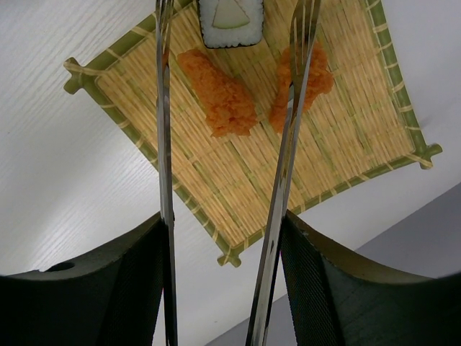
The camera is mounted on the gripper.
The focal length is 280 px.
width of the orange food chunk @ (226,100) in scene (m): 0.03
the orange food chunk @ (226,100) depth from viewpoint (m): 0.19
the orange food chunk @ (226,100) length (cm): 6
